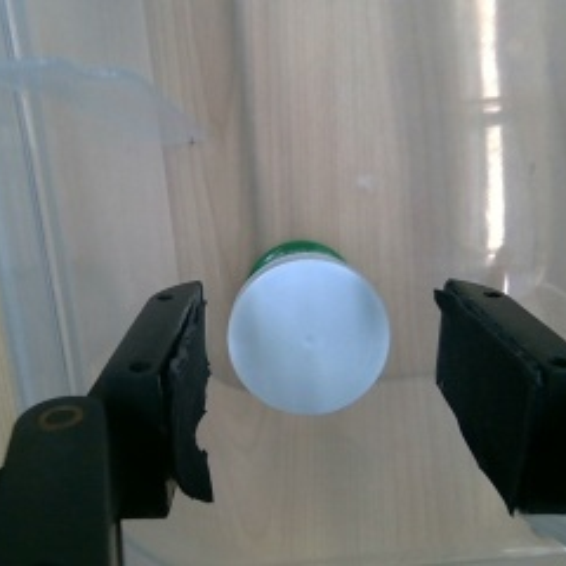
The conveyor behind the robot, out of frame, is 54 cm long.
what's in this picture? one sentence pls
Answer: A wrist-camera view of two black gripper fingers on either side of a round white-topped container with some green on its side, in what looks like a clear plastic bin on a wood-grain surface.
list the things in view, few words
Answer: gripper fingers, white-topped green container, clear plastic bin, wood-grain surface
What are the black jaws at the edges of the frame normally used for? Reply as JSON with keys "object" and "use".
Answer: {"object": "black gripper jaws", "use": "grasping and holding objects"}
Would a ruler show the white-capped bottle at 307,331 as wider than 30 mm?
Answer: Yes
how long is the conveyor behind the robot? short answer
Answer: 54 cm
